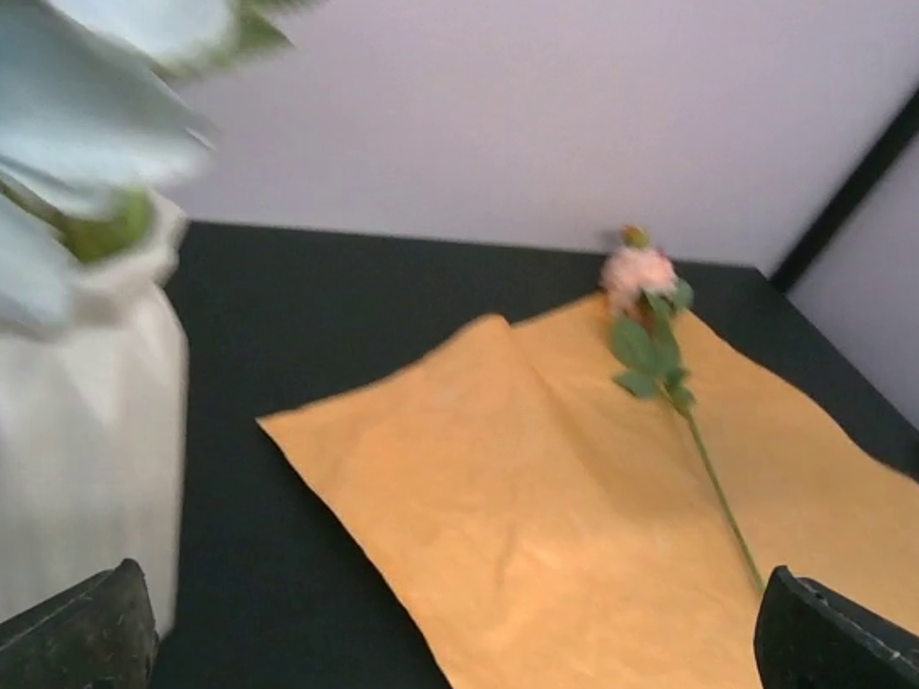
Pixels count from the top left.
Starting from the middle of the photo, should the arm slide left or right to touch the vase located at [46, 439]?
A. left
B. right
=> A.
Suppose a half-photo thumbnail must exclude the vase located at [46, 439]. Which half, left or right, should it show?
A. right
B. left
=> A.
